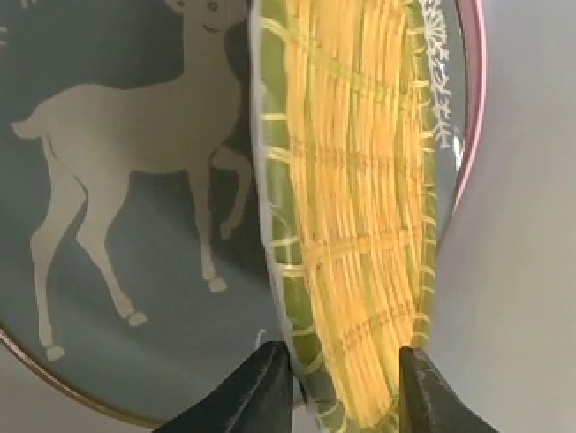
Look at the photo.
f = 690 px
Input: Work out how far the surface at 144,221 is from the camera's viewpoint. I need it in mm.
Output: approximately 219 millimeters
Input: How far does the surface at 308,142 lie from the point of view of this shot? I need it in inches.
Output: approximately 6.3 inches
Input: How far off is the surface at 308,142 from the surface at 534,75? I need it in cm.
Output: approximately 18.6 centimeters
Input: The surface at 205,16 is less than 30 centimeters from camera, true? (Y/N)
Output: Y
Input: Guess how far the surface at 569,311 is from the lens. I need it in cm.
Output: approximately 25.2 centimeters
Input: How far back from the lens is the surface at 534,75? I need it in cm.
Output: approximately 30.4 centimeters
